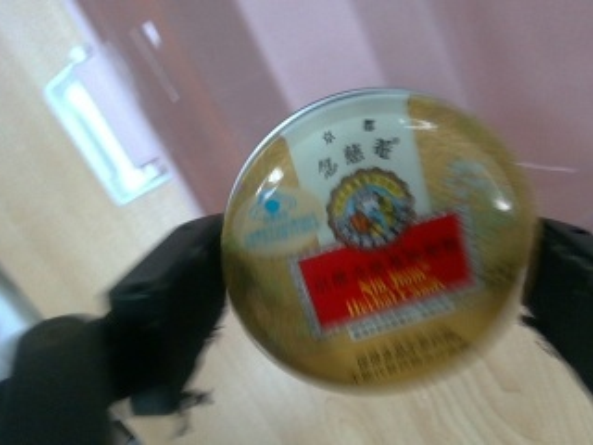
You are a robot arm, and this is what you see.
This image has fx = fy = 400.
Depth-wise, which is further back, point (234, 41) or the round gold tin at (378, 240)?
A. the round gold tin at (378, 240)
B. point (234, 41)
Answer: B
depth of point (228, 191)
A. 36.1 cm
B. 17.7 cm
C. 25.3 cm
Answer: C
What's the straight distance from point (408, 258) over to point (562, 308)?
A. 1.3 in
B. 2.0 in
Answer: A
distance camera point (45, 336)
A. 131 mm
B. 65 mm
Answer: B
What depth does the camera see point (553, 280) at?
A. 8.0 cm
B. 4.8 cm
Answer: A
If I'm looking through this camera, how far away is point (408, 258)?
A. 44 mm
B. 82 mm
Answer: B
